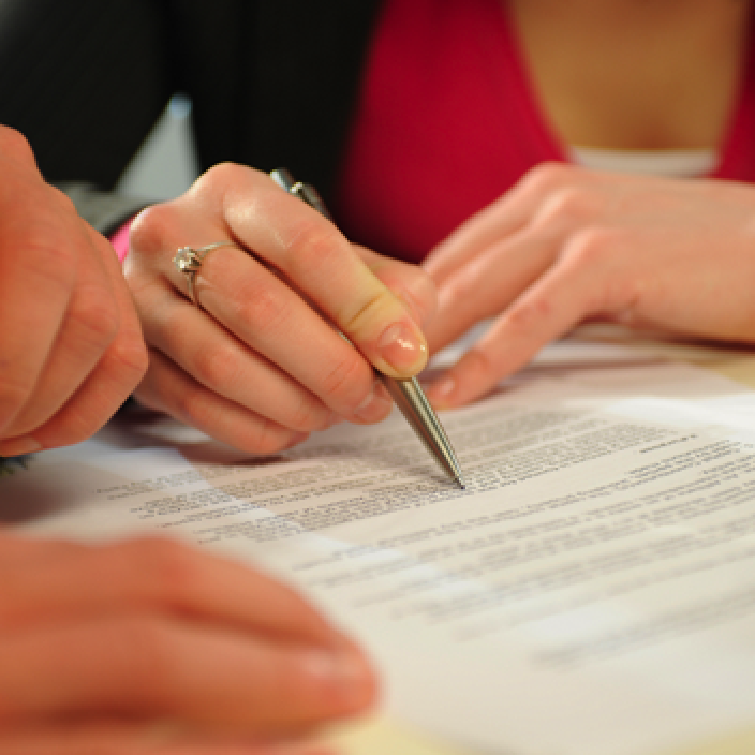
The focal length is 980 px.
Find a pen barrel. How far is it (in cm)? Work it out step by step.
Pixel: (393, 385)
Opposite edges: (284, 168), (460, 485)
Apparent size = √((460 - 284)² + (485 - 168)²) = 363 px
True size ≈ 12.5 cm
Depth = focal length · true size / apparent size = 980 · 12.5 / 363 = 33.7 cm
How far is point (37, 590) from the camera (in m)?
0.199
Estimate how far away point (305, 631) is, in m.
0.206
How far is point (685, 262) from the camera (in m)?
0.442
